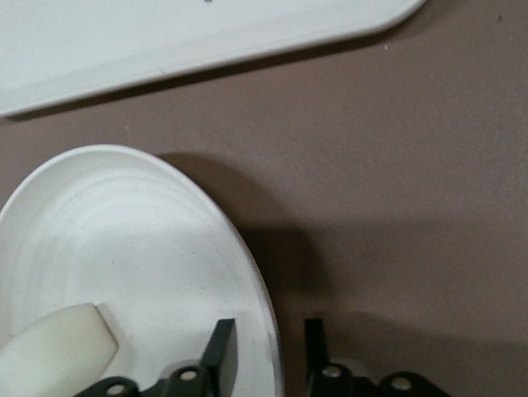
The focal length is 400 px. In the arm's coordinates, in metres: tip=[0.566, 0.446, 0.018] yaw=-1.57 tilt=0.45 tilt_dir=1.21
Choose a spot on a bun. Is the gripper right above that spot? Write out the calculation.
Bun: at (51, 355)
Spot straight below the gripper: (269, 341)
Gap right in the image ≈ -0.108 m
Gap up in the image ≈ -0.015 m
Image right, in the arm's axes = (cos(yaw), sin(yaw)) = (cos(-1.57), sin(-1.57)) = (0.001, -1.000)
Image up, in the arm's axes = (-sin(yaw), cos(yaw)) = (1.000, 0.001)
Move = gap right × image right + gap up × image up = -0.108 × (0.001, -1.000) + (-0.015) × (1.000, 0.001) = (-0.015, 0.108) m
Goal = tip + move = (0.566, 0.446) + (-0.015, 0.108) = (0.551, 0.554) m
Length of the move = √((-0.015)² + 0.108²) = 0.109 m
Lined up (within 0.02 m)? 0.109 ≥ 0.02, so no
